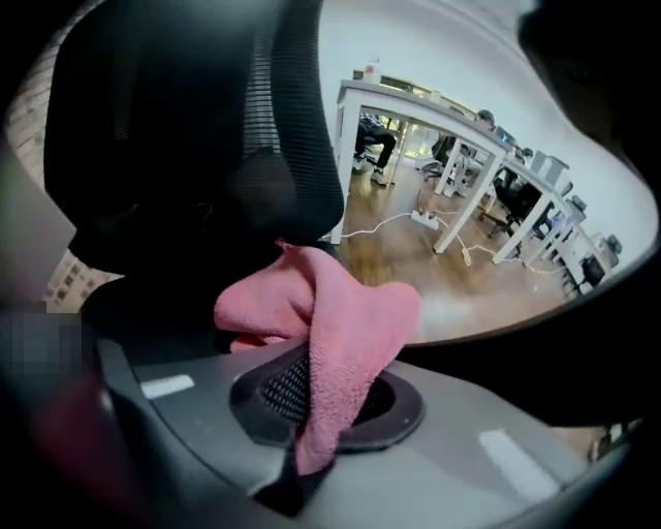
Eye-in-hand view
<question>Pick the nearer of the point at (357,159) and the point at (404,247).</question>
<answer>The point at (404,247).</answer>
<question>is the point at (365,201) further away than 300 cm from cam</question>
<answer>No.</answer>
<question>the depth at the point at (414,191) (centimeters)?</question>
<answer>154.0 cm.</answer>
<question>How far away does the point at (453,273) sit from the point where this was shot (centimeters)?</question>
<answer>85.0 cm.</answer>
